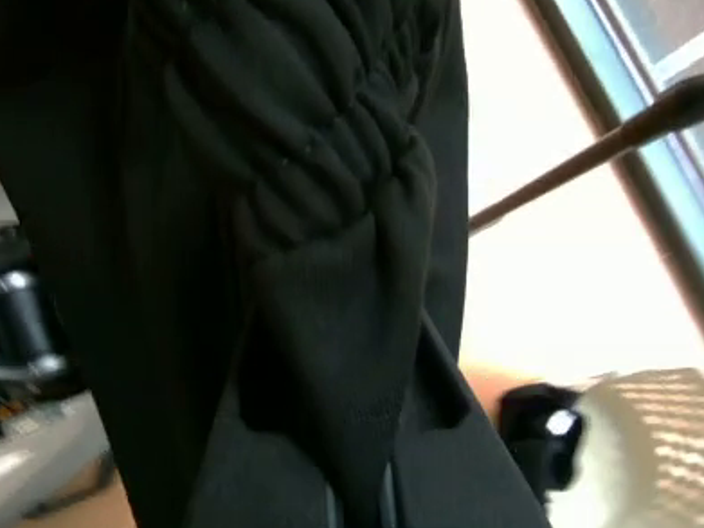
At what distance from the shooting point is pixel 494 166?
4.283 ft

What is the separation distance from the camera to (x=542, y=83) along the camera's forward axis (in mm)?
1336

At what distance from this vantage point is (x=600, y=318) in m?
1.294

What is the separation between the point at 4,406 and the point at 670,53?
1.460 m

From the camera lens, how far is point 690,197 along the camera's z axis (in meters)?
1.272

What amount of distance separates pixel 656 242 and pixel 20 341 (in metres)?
1.289

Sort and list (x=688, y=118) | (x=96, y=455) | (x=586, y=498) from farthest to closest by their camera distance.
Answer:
1. (x=586, y=498)
2. (x=96, y=455)
3. (x=688, y=118)

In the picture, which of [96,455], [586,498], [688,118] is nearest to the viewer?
[688,118]

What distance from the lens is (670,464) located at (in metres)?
1.164

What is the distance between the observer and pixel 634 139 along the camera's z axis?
0.484 metres

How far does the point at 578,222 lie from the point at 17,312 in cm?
114.0

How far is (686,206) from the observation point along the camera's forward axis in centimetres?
127.0

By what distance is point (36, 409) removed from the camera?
0.966 metres

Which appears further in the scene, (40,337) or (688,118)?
(40,337)

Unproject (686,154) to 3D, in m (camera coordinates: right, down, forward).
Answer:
(0.688, -0.227, 1.279)

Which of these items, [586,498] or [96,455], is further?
[586,498]

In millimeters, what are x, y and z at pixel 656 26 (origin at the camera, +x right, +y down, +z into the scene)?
(608, -480, 1240)

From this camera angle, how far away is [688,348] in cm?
130.9

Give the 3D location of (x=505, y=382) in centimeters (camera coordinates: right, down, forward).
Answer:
(32.0, 25.3, 127.1)

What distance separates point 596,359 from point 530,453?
0.463 m

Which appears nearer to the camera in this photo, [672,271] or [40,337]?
[40,337]

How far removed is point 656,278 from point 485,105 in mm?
525

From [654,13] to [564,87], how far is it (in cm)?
20.7
